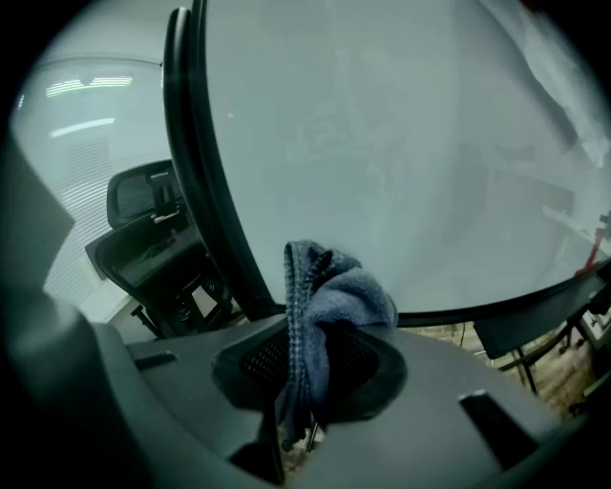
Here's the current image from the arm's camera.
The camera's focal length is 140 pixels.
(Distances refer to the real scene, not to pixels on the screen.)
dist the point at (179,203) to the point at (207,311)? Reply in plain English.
distance from the point at (179,203) to the point at (207,311) is roughly 54.7 cm
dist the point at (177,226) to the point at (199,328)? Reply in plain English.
distance from the point at (177,226) to the point at (199,328) is roughly 86.3 cm
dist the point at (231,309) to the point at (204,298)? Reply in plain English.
distance from the point at (231,309) to the point at (204,298) is roughly 23.8 cm
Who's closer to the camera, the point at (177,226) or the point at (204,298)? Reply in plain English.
Of the point at (177,226) and the point at (204,298), the one in front from the camera's view is the point at (204,298).
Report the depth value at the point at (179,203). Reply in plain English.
Seen from the camera, the point at (179,203) lies at a depth of 38.0 cm.
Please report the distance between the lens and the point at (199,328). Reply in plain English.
From the viewpoint of this photo, the point at (199,328) is 57.5 cm away.
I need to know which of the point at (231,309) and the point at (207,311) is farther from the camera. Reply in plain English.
Comparing the point at (207,311) and the point at (231,309), the more distant object is the point at (231,309).
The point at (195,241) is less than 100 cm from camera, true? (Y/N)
Y
